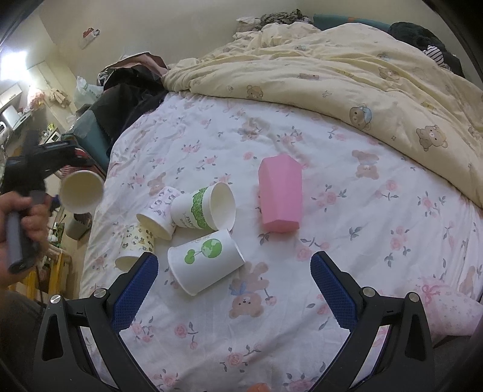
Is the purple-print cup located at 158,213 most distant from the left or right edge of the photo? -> right
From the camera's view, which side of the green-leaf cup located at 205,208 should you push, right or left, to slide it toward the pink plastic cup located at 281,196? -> left
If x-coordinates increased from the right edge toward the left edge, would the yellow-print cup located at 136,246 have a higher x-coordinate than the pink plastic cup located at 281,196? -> yes
